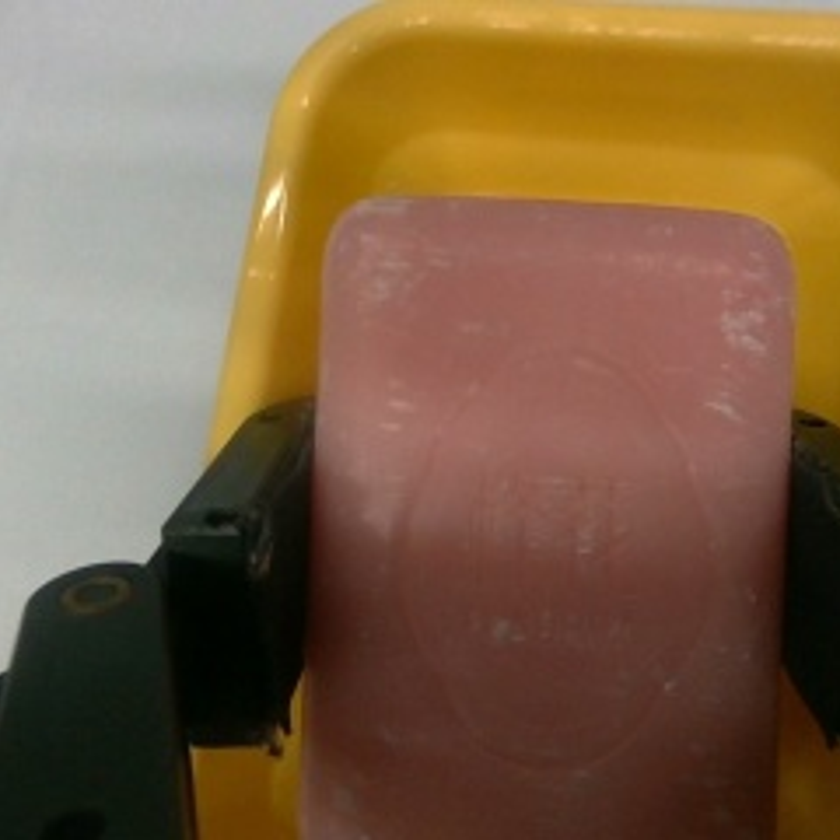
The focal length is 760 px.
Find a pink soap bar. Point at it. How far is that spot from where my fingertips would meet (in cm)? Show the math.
Where the fingertips would meet: pixel (513, 478), depth ≈ 11.2 cm
Pink soap bar: pixel (554, 393), depth ≈ 7.2 cm
Ahead = object depth - fingertip depth = 7.2 - 11.2 = -4.0 cm
Right of the fingertips ≈ 0.1 cm
Down from the fingertips ≈ -1.1 cm
Total distance = √(ahead² + right² + down²) = √((-4.0)² + 0.1² + (-1.1)²) = 4.1 cm
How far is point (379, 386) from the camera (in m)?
0.08
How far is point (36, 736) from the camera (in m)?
0.05
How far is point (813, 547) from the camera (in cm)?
7.4
